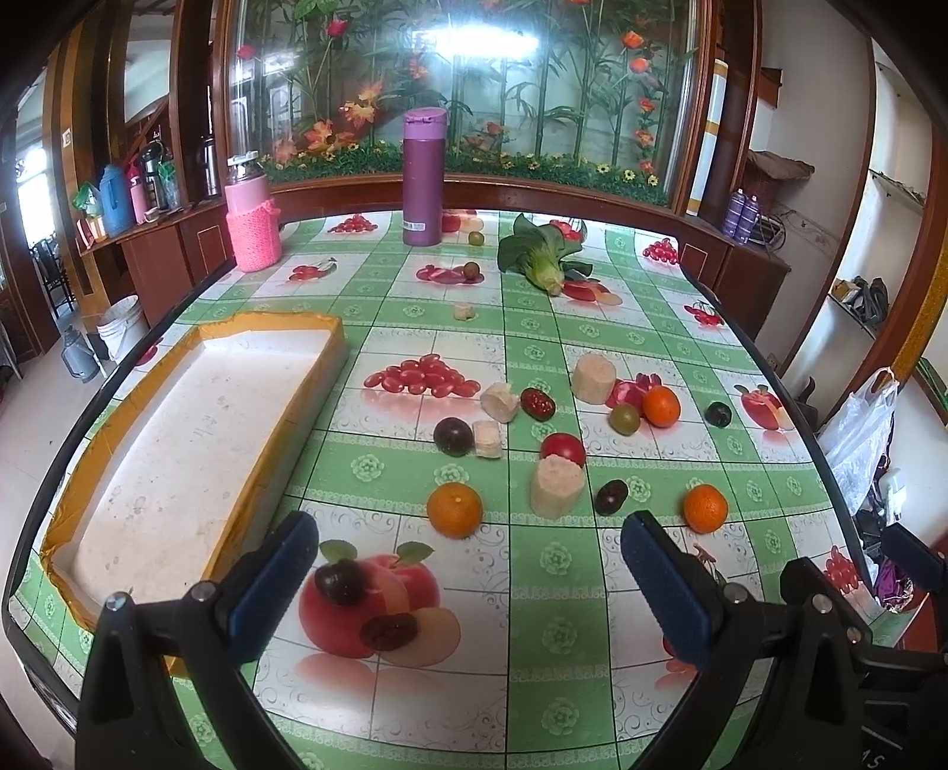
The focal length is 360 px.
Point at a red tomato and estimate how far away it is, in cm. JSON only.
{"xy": [563, 448], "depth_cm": 23.4}
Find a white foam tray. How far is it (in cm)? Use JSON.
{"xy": [196, 439], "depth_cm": 23.8}
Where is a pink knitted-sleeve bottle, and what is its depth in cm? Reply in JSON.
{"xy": [253, 220], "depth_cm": 40.1}
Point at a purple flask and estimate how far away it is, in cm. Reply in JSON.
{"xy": [422, 178], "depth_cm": 45.1}
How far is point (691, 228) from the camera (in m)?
1.105
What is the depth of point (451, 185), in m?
1.095
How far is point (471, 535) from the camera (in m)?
0.211
